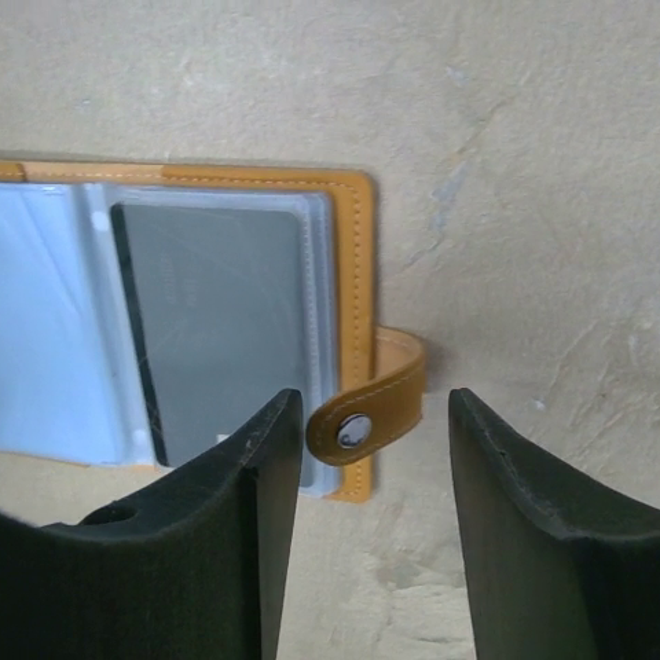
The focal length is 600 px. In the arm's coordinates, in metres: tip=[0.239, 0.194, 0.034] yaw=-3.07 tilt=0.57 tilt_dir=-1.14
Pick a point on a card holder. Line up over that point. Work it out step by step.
Card holder: at (113, 257)
Going straight down, the gripper lands at: (374, 400)
Error right in the picture ≈ -0.081 m
Error up in the picture ≈ 0.029 m
Picture right, in the arm's axes = (cos(yaw), sin(yaw)) = (cos(-3.07), sin(-3.07)) = (-0.997, -0.072)
Picture up, in the arm's axes = (-sin(yaw), cos(yaw)) = (0.072, -0.997)
Move = error right × picture right + error up × picture up = -0.081 × (-0.997, -0.072) + 0.029 × (0.072, -0.997) = (0.083, -0.023) m
Goal = tip + move = (0.239, 0.194) + (0.083, -0.023) = (0.322, 0.171) m
Distance to move = √(0.083² + (-0.023)²) = 0.086 m
Lined up to begin with (within 0.02 m)? 0.086 ≥ 0.02, so no
